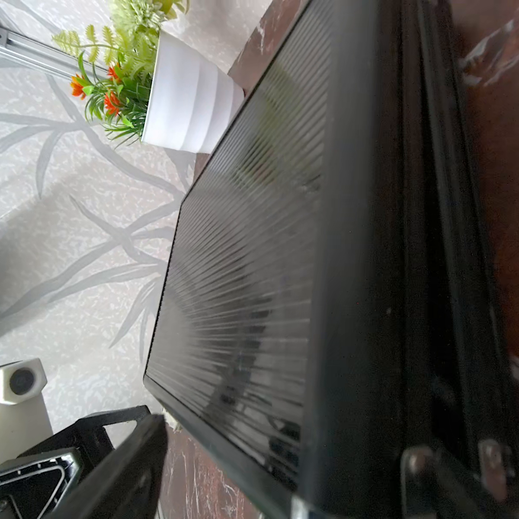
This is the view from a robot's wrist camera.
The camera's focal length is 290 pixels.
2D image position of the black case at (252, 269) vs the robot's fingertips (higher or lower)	higher
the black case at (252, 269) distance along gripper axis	6.5 cm
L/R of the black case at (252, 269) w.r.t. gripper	left
